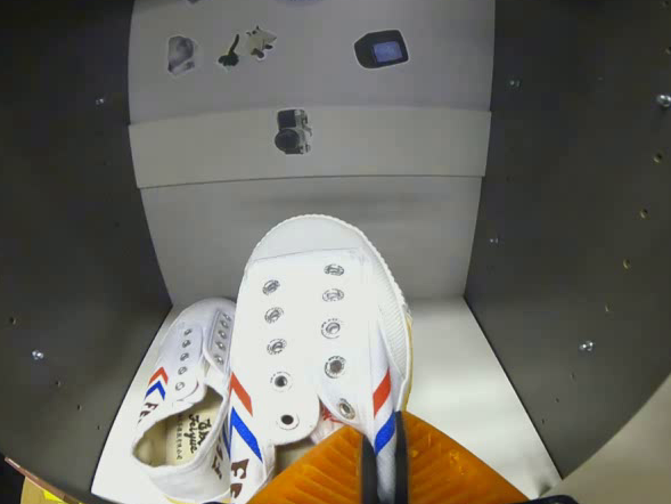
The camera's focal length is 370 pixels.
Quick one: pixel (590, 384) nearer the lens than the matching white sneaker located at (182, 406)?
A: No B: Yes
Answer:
B
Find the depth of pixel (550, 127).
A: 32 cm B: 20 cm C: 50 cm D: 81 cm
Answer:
B
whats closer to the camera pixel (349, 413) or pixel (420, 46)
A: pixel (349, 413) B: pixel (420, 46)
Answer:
A
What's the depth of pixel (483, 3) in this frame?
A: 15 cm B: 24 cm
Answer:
B
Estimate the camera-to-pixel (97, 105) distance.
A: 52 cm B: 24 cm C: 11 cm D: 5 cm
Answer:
B
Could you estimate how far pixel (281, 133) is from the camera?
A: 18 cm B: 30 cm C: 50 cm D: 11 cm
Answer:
B
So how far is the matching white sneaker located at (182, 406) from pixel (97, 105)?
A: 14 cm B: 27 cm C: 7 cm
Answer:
B
